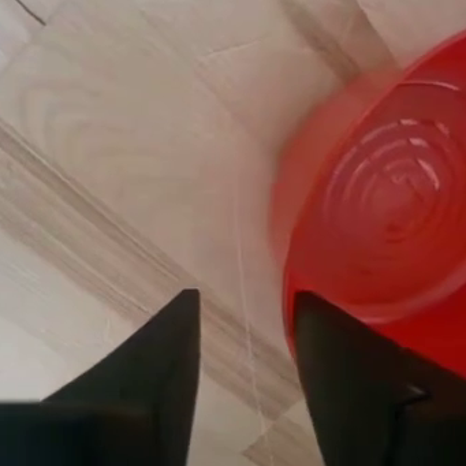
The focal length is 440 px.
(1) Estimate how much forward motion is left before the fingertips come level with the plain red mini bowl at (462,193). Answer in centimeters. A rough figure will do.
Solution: 5
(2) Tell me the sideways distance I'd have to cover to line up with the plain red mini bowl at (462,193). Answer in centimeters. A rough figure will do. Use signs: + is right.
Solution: 8
